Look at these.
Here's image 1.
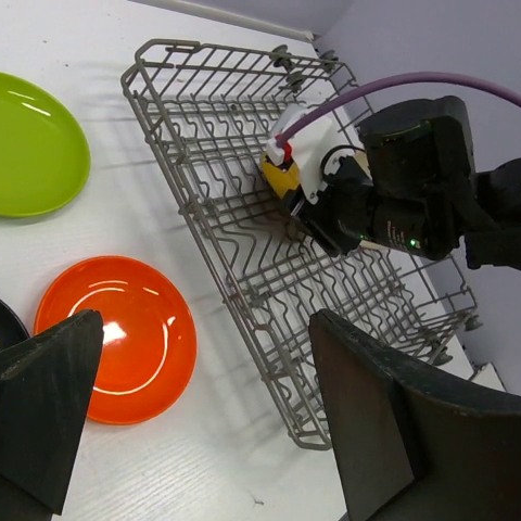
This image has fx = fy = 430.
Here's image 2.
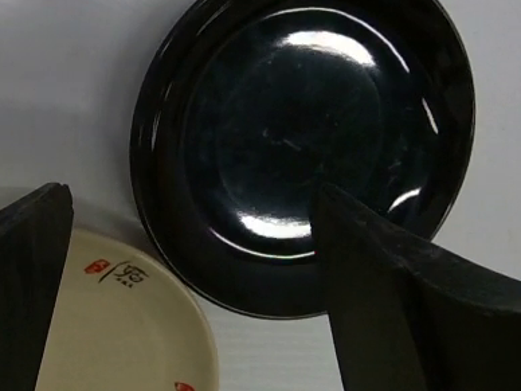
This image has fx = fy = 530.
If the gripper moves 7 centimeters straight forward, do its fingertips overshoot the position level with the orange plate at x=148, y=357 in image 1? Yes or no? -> No.
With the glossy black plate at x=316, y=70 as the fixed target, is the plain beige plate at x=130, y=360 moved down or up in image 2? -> Up.
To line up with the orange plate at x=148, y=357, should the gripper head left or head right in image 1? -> Left.
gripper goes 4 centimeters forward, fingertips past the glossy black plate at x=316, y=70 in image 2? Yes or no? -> No.
